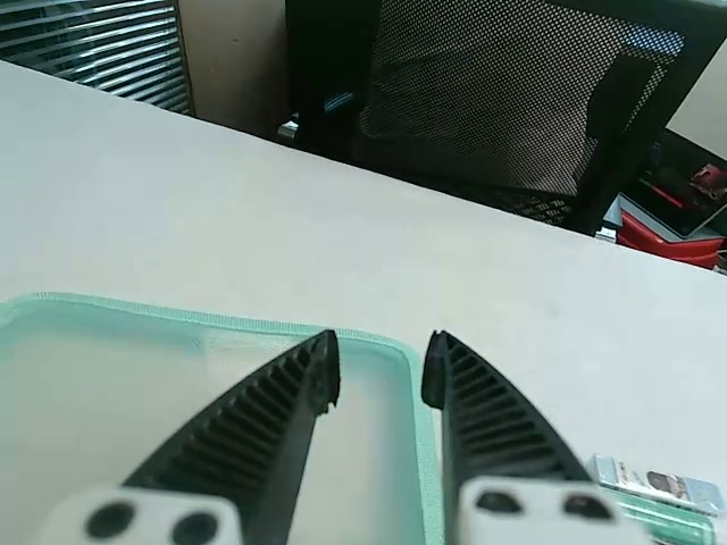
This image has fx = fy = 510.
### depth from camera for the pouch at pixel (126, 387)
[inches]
9.6 in

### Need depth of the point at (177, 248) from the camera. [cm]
32.7 cm

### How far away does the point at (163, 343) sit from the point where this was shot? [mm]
266 mm

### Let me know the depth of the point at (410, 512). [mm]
219 mm

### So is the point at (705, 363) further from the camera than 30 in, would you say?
nope

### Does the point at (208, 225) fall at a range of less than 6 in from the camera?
nope

